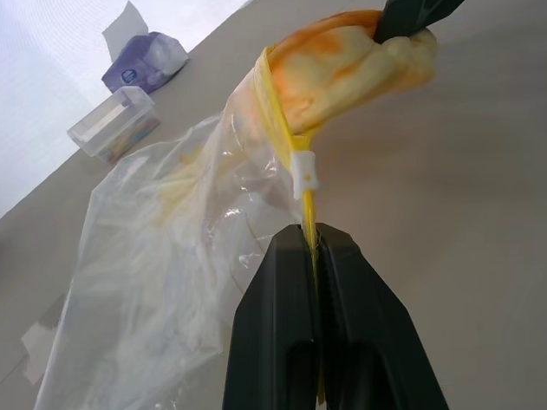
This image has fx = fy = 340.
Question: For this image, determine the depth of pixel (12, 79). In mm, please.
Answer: About 651 mm

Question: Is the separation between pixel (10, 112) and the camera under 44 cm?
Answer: No

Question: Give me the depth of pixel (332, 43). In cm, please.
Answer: About 15.4 cm

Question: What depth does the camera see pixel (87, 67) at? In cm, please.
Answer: About 71.1 cm

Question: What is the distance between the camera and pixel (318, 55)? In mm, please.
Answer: About 153 mm

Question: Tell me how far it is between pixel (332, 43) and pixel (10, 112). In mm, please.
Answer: About 761 mm

